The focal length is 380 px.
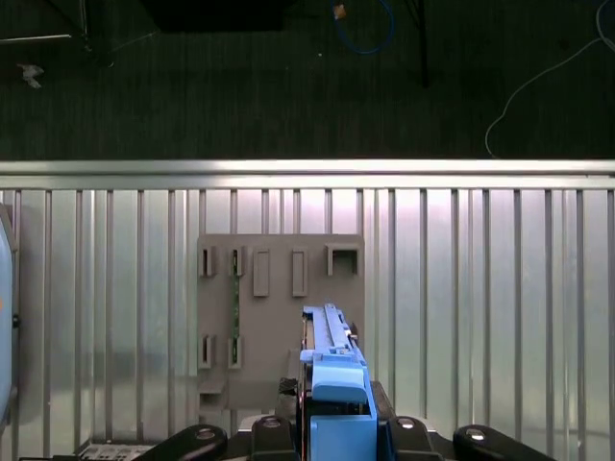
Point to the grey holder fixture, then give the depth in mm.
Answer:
(280, 307), 466 mm

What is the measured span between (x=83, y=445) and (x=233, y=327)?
248mm

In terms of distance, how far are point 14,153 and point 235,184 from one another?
126.7 centimetres

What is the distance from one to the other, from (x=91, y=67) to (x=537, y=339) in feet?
4.98

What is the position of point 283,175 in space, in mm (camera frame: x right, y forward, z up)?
(-30, 479, 75)

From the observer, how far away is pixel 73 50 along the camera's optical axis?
1.31 m

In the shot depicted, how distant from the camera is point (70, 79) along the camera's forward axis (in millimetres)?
1313

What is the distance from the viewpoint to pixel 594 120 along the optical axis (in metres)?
1.30

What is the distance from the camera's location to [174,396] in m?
0.48

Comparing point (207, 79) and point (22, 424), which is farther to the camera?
point (207, 79)

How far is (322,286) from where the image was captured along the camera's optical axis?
1.534 ft

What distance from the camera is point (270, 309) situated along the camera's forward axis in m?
0.47

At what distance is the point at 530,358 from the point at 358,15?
1.24 m

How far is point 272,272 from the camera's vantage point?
46.6 cm

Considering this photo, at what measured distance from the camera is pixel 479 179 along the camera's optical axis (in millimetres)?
477

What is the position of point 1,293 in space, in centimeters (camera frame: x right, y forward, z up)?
(-34.9, 42.8, -6.6)

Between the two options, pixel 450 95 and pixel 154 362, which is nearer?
pixel 154 362

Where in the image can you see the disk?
(332, 369)

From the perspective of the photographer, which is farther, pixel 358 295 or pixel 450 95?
pixel 450 95
